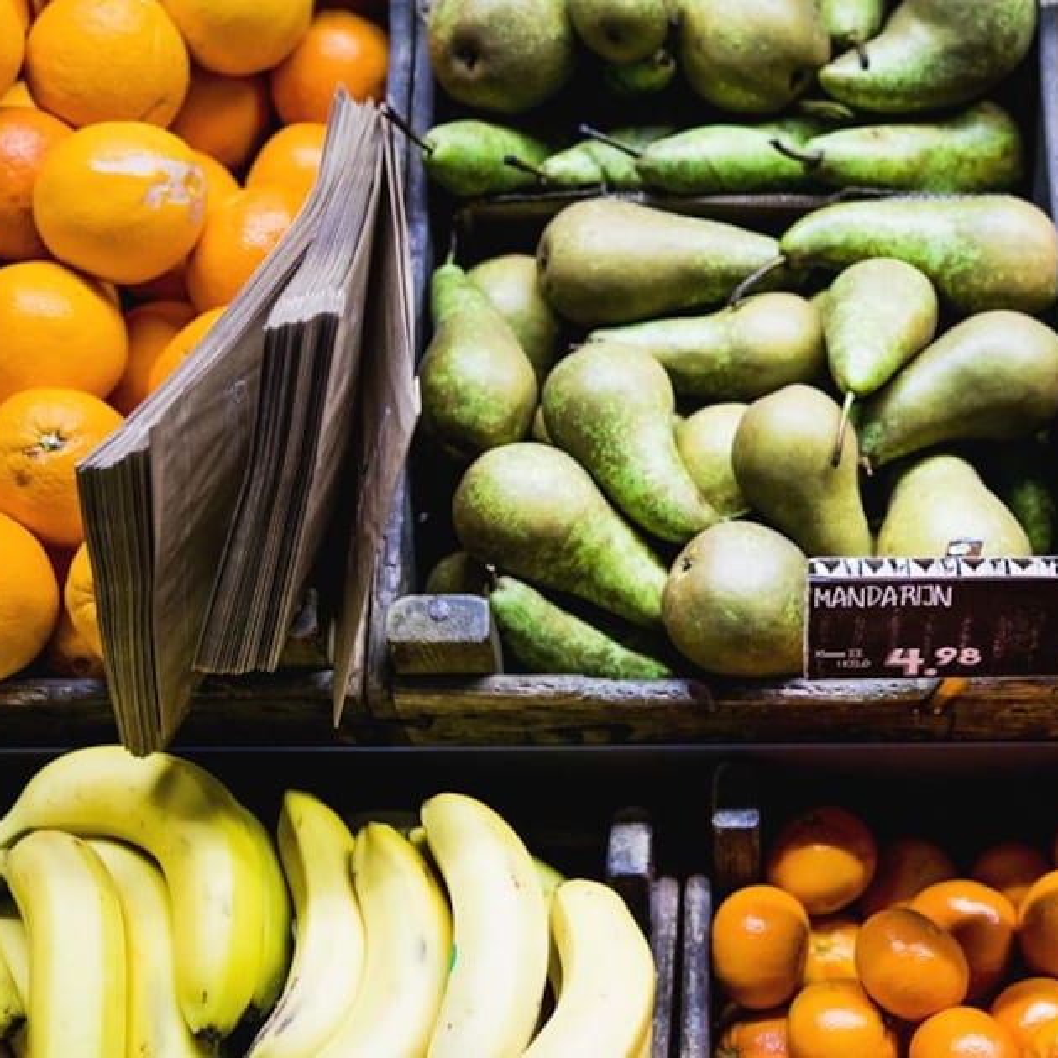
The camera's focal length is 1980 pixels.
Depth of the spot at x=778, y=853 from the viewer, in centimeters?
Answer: ~80.5 centimeters
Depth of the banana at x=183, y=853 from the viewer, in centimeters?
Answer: ~73.4 centimeters
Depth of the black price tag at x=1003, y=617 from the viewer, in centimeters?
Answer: ~73.2 centimeters
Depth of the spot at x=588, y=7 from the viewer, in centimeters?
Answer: ~87.4 centimeters
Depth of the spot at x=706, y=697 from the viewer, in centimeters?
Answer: ~77.8 centimeters
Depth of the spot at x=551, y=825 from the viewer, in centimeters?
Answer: ~84.1 centimeters
